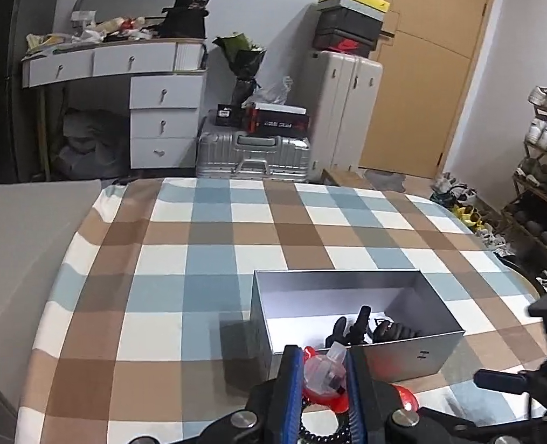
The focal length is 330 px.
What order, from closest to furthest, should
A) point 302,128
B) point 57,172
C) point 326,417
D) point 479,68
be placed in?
point 326,417 → point 302,128 → point 57,172 → point 479,68

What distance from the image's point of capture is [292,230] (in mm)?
503

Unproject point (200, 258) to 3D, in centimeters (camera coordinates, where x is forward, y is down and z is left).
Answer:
(41.3, 4.4, 9.3)

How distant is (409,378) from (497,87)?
232.7 cm

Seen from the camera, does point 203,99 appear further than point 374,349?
Yes

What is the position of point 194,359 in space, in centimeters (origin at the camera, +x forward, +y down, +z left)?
(27.7, 12.1, 7.5)

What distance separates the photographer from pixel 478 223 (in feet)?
4.82

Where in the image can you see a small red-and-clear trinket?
[323,374]

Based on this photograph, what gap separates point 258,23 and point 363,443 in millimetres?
2024

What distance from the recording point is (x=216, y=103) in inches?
72.35

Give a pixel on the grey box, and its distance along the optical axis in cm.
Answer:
(423,356), 25.7 cm

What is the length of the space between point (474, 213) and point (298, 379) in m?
1.74

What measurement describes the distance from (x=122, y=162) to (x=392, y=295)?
5.266 feet

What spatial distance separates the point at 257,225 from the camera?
0.50 m

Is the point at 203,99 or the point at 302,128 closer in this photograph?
the point at 302,128

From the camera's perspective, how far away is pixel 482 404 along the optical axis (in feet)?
0.81

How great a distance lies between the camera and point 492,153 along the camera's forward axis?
185.8 cm

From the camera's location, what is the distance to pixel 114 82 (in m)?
1.67

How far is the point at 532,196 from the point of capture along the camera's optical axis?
1.40 m
